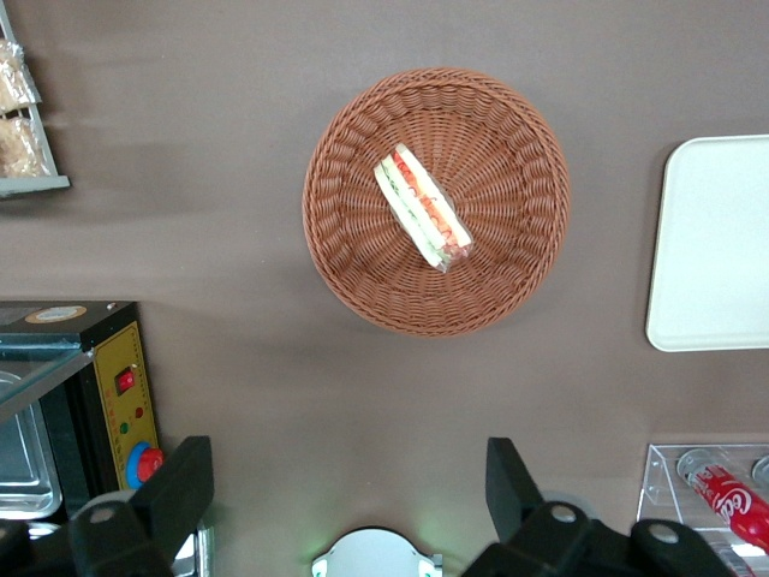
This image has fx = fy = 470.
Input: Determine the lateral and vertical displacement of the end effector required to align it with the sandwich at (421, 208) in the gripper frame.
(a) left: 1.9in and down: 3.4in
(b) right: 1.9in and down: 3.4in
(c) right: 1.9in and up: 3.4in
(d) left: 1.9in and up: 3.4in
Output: (c) right: 1.9in and up: 3.4in
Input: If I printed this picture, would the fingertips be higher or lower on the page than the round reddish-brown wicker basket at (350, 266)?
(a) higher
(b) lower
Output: (b) lower
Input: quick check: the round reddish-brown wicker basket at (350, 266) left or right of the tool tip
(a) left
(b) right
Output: (a) left
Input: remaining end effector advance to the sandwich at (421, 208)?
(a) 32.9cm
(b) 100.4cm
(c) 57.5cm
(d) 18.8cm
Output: (a) 32.9cm
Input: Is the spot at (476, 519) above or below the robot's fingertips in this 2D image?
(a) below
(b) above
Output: (a) below
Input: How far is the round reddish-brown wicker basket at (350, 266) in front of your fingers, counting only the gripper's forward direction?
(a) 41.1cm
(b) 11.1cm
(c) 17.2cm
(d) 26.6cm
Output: (a) 41.1cm
